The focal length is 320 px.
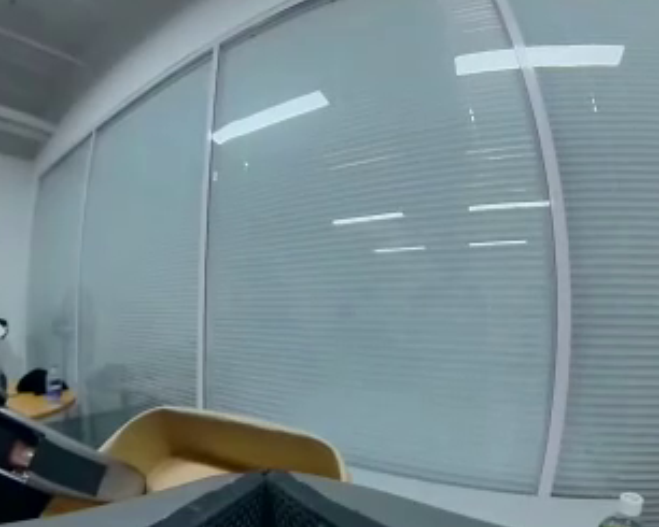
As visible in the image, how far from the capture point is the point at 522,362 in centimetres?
70.6

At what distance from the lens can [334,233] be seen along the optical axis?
0.951 m

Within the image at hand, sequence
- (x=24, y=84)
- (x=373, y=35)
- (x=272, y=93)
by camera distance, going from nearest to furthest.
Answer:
(x=373, y=35)
(x=272, y=93)
(x=24, y=84)

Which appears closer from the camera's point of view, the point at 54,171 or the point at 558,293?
the point at 558,293

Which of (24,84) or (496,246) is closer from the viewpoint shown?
(496,246)

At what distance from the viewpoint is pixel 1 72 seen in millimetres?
1810

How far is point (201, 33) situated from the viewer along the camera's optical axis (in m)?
1.378

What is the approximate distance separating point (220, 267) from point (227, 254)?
0.170 feet

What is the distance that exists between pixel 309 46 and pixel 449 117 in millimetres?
596

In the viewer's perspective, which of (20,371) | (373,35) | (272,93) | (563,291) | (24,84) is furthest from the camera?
(24,84)

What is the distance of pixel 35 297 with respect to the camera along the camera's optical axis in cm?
177.8

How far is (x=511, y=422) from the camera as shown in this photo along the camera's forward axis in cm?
68.4

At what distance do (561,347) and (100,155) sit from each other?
2.237 m

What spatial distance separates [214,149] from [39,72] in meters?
2.643

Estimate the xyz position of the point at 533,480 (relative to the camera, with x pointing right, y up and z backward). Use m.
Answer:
(0.506, -0.484, -0.629)

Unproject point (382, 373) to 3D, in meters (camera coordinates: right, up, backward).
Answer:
(0.143, -0.281, -0.824)

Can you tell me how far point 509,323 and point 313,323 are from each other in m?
0.508

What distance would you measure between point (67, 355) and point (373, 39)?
2.161 meters

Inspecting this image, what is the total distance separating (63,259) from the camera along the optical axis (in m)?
1.625

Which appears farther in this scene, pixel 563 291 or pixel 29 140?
pixel 29 140

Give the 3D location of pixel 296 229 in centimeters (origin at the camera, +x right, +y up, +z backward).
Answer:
(-10.0, 10.7, -100.2)

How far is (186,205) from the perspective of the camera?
1.211 metres

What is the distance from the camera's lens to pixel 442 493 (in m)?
0.654
